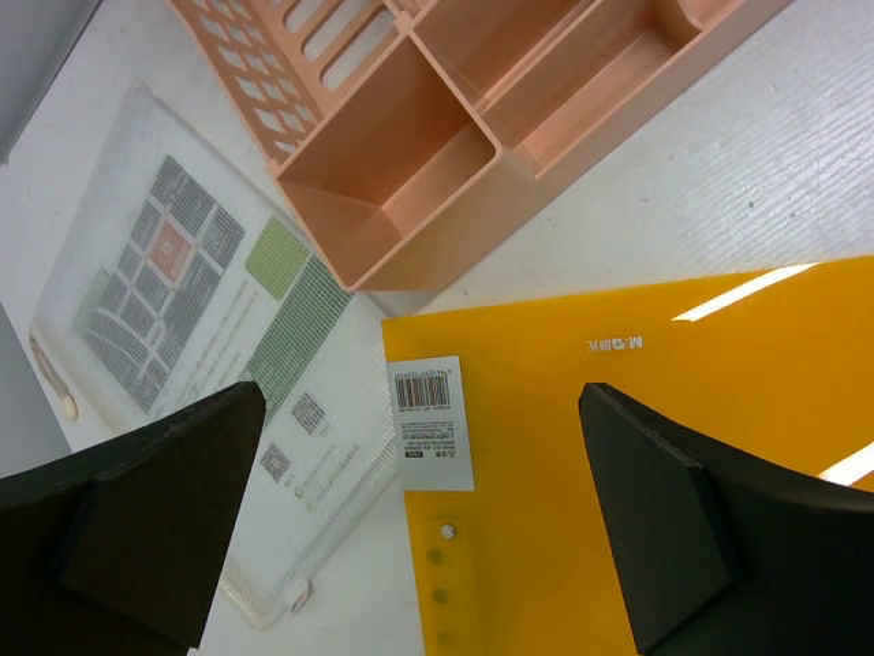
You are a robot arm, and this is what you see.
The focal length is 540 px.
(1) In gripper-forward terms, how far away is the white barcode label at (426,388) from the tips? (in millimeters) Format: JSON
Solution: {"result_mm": 72}
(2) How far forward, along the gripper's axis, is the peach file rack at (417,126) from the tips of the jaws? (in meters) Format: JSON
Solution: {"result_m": 0.152}
